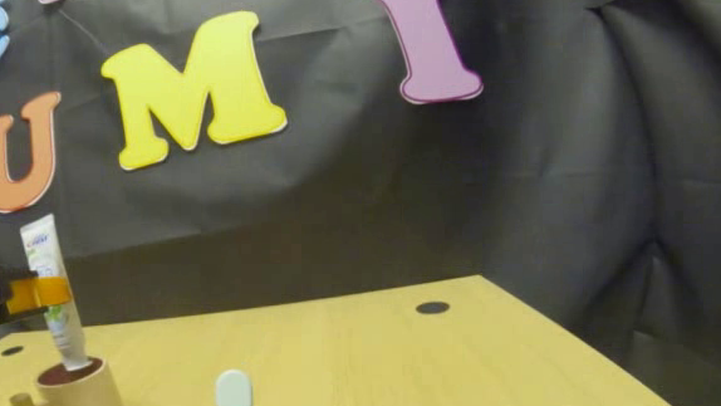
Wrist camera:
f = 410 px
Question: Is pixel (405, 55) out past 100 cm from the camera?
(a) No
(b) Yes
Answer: (a)

